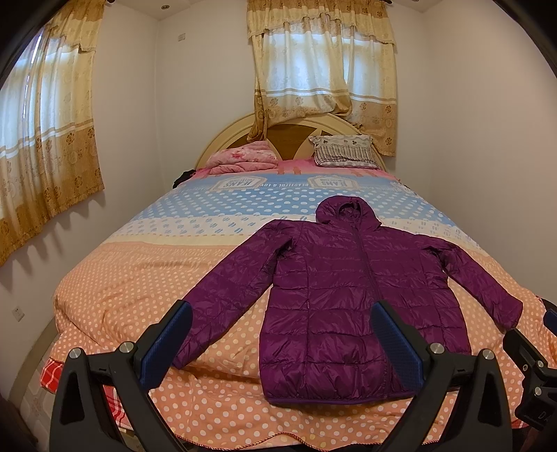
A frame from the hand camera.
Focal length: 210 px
Input: So how far away from us is the spot at <353, 375> in this picture?
1. 421 millimetres
2. 287 millimetres
Output: 2.
Input: Which is further into the scene, the spot at <367, 239> or the spot at <228, 307>?
1. the spot at <367, 239>
2. the spot at <228, 307>
Output: 1.
Input: Camera distance of the spot at <316, 82>?
1. 1563 millimetres
2. 2889 millimetres
Output: 1.
Input: What's the distance to the spot at <249, 265> from the camera position?
1. 1112 millimetres
2. 532 millimetres
3. 254 millimetres
Output: 2.
Input: Judging from the image, how far is the spot at <353, 375> from the spot at <388, 178>?
1. 5268 millimetres
2. 9947 millimetres
3. 2790 millimetres
4. 1478 millimetres
Output: 4.
